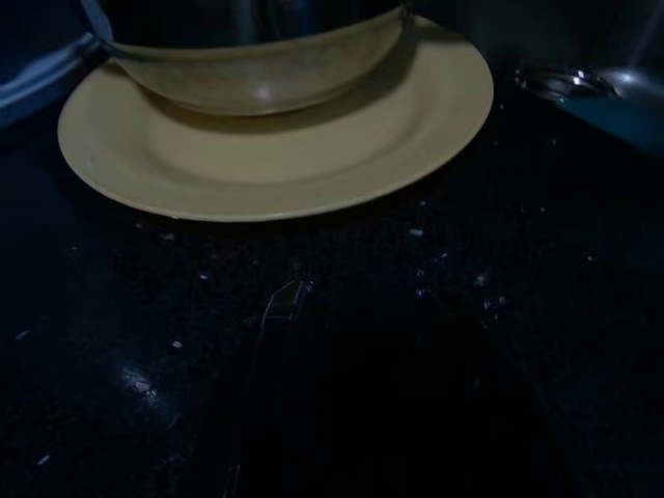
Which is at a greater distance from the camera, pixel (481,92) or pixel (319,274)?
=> pixel (481,92)
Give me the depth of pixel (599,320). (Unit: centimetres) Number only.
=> 13.0
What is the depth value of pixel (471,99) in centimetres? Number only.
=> 20.2
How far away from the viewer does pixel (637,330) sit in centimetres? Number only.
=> 12.7
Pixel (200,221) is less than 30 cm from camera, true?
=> yes
